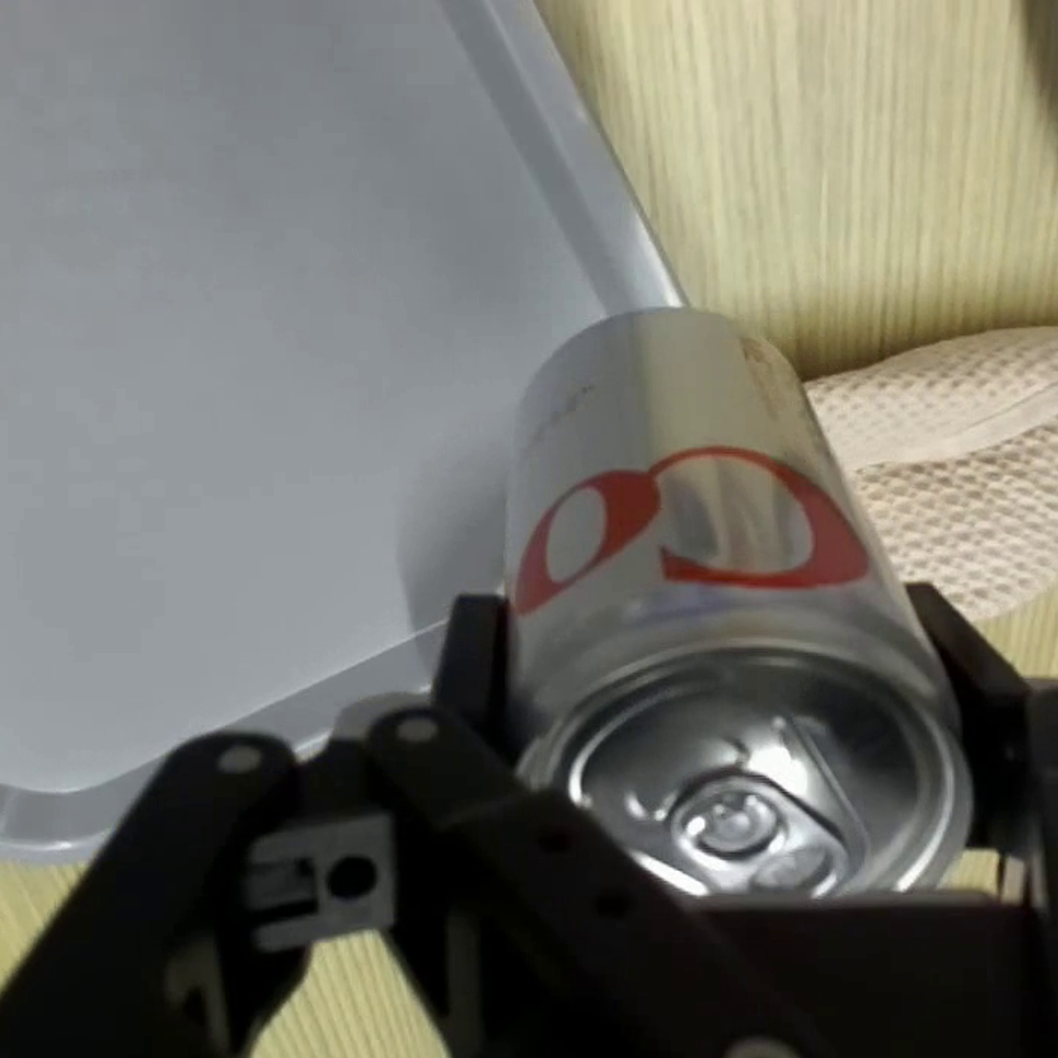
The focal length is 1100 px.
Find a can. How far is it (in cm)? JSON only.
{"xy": [730, 689], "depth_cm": 12.8}
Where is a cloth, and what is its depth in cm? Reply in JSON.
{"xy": [1033, 440], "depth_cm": 29.7}
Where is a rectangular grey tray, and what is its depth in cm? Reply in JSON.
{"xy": [18, 451], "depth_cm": 31.2}
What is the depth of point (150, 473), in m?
0.318
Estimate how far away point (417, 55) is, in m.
0.259
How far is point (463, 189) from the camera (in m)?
0.276
